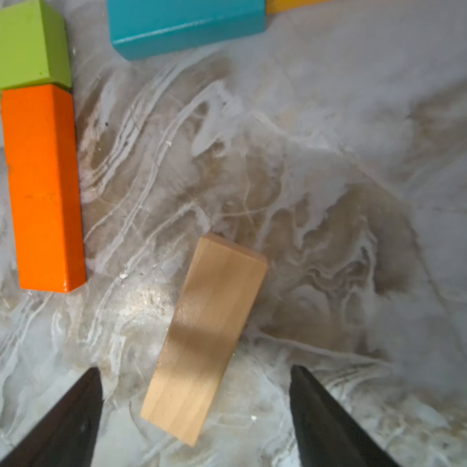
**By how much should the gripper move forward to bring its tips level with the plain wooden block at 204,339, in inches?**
0.7in

